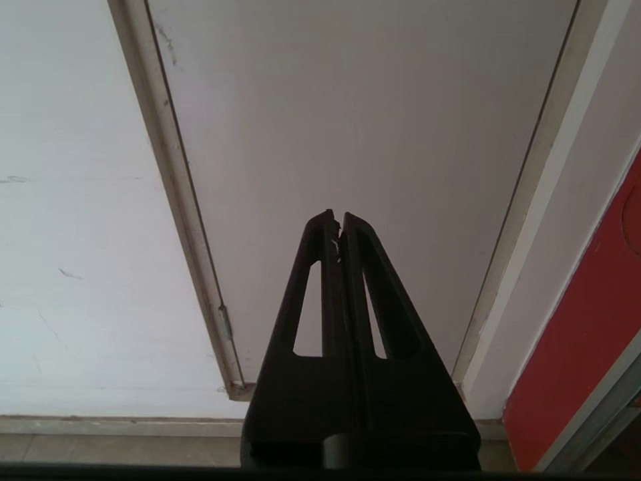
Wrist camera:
Q1. Depth reading at the white panel near <352, 120>?
A1. Roughly 33.7 inches.

Q2. closer one? the spot at pixel <505, 190> / the spot at pixel <509, 374>
A2. Looks like the spot at pixel <505, 190>.

Q3. Say how far the spot at pixel <416, 153> is from the white panel near <352, 120>.
A3. roughly 6.1 inches

Q4. Compute the depth of the spot at pixel <104, 141> in camera coordinates.
A4. Roughly 33.9 inches from the viewpoint.

Q5. How far does the spot at pixel <16, 271> lie from the point of view of this shot?
A5. Maybe 43.6 inches.

Q6. I want to know how far the spot at pixel <463, 381> is from the camera.
A6. That's 58.1 inches.

